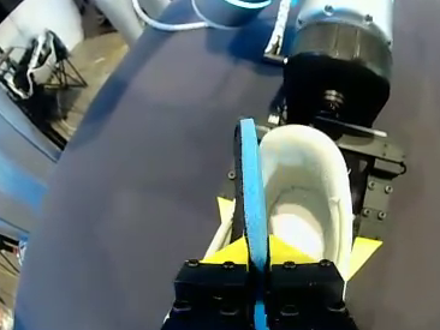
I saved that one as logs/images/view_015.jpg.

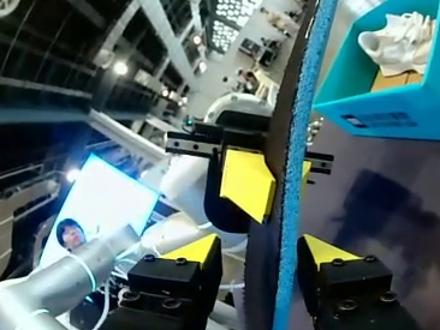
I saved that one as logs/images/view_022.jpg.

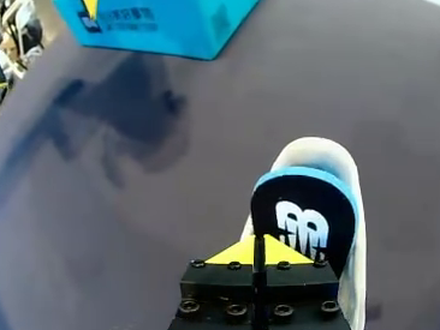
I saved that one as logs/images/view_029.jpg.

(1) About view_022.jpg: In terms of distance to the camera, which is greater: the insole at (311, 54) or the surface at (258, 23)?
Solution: The surface at (258, 23).
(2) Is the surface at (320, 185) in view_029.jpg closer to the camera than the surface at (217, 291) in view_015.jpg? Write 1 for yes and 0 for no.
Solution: 0
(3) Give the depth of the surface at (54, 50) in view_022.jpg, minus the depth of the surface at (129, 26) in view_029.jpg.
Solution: 3.967 metres.
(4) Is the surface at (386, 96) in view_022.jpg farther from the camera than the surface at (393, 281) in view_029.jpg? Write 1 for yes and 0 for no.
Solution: 1
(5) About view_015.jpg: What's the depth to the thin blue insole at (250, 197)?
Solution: Around 0.104 metres.
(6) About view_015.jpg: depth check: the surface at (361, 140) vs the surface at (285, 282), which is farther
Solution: The surface at (361, 140).
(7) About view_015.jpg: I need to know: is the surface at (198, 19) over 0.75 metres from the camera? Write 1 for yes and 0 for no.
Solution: 0
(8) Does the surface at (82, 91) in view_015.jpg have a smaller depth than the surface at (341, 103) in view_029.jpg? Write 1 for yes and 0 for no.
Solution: 0
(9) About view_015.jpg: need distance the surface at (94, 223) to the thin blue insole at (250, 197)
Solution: Around 0.238 metres.
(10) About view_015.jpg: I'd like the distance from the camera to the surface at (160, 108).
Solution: Around 0.321 metres.
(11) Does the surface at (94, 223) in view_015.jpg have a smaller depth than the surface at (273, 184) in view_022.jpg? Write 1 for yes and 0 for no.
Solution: 0
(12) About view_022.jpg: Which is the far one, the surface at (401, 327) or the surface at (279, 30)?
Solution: The surface at (279, 30).
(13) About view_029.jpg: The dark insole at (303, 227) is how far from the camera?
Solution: Around 0.125 metres.
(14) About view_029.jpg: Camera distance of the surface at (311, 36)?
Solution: Around 0.315 metres.
